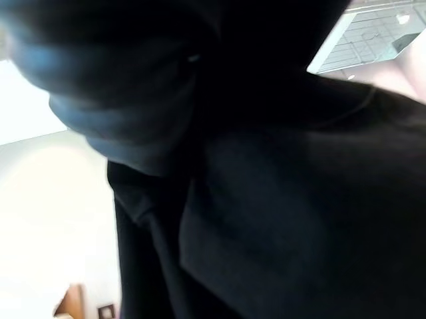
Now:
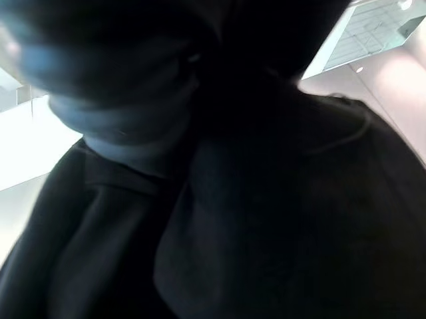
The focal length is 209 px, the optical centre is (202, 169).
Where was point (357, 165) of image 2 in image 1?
moved
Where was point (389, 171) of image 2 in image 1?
moved
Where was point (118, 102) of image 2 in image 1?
on the gripper
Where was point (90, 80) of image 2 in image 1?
on the gripper
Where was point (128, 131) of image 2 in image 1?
on the gripper
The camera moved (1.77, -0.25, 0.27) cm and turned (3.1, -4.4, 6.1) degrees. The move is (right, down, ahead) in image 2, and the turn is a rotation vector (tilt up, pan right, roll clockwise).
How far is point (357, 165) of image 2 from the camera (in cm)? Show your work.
Match in image 1: it moved, so can't triangulate
Depth: about 7.8 cm
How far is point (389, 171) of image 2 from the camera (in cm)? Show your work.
Match in image 1: it moved, so can't triangulate
Depth: about 7.7 cm
